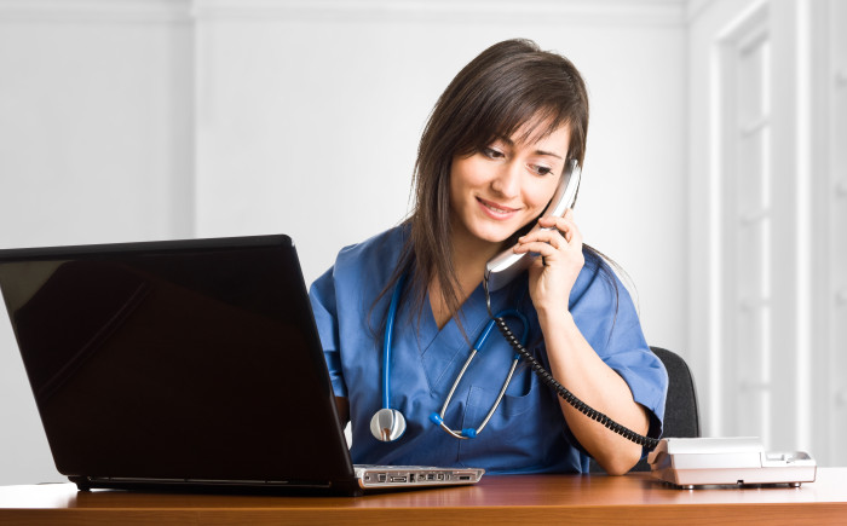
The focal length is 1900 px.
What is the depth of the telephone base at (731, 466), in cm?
203.2
